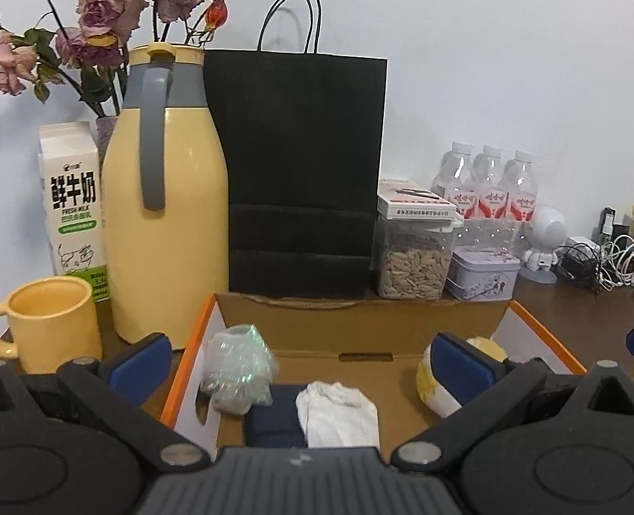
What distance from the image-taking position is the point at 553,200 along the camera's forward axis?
0.70 meters

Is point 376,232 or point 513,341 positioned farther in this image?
point 376,232

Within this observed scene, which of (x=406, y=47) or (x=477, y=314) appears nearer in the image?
(x=477, y=314)

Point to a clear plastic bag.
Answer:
(239, 365)

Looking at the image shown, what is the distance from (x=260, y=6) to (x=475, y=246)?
50.9 centimetres

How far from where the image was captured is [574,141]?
2.161ft

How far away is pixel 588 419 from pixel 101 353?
0.42 meters

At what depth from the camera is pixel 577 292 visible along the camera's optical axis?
2.080ft

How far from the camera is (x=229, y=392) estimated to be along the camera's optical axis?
0.29 meters

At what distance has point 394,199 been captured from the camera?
50.9cm

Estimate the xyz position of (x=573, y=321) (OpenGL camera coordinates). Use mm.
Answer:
(391, -102, -529)

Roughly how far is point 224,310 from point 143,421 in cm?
33.5

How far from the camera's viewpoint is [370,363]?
1.374 feet

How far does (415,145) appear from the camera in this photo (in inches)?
24.81

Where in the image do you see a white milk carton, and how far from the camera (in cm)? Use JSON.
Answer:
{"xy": [74, 204], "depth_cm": 42.8}

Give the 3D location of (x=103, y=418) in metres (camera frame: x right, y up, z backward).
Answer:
(-0.041, -0.032, -0.068)

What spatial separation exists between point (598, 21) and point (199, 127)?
797mm

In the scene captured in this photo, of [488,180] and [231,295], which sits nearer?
[231,295]

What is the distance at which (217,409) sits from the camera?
306 millimetres
